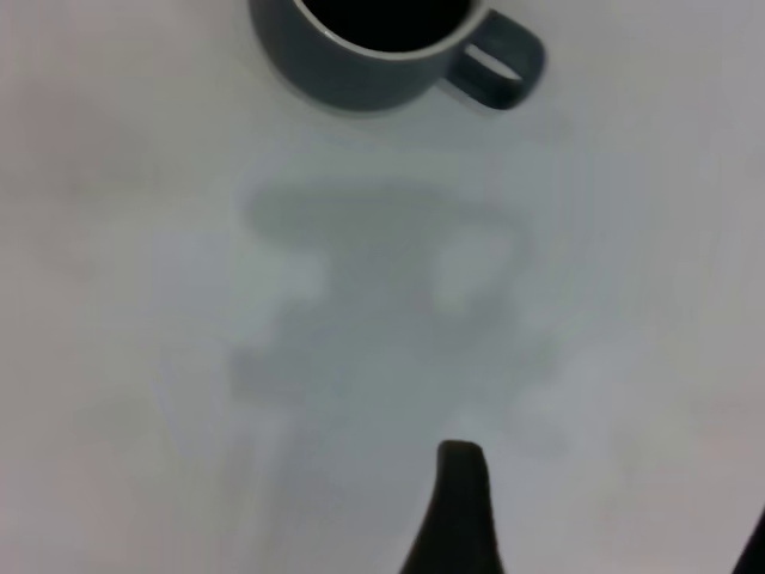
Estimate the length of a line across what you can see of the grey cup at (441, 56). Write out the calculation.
True size ≈ 13.2 cm
Edges: (267, 56), (544, 56)
Size in the image = 544 - 267 = 277 px
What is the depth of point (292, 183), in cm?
34.0
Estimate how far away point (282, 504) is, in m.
0.351
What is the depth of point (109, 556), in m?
0.336
